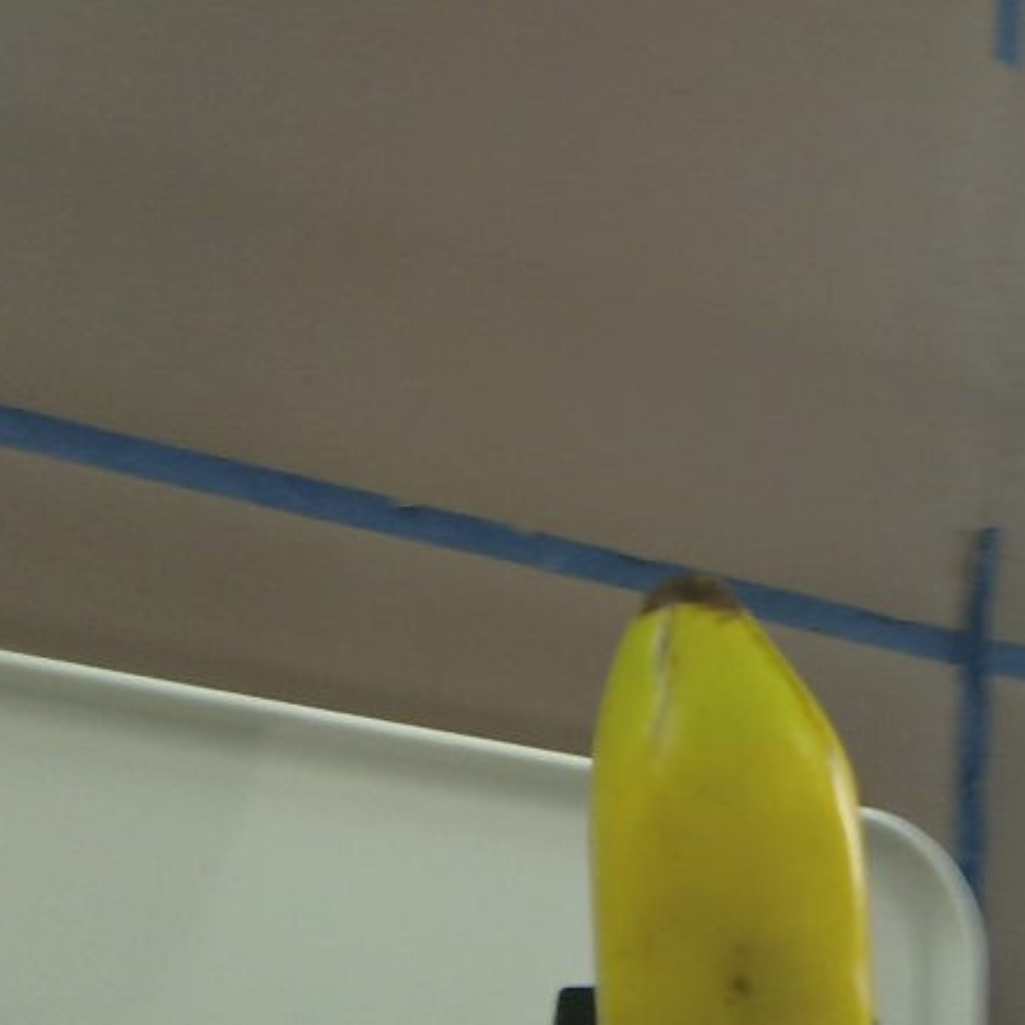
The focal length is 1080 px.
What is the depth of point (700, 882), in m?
0.106
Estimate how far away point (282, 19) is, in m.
0.308
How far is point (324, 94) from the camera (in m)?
0.307
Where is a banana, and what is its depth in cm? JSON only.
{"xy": [726, 863], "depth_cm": 10.6}
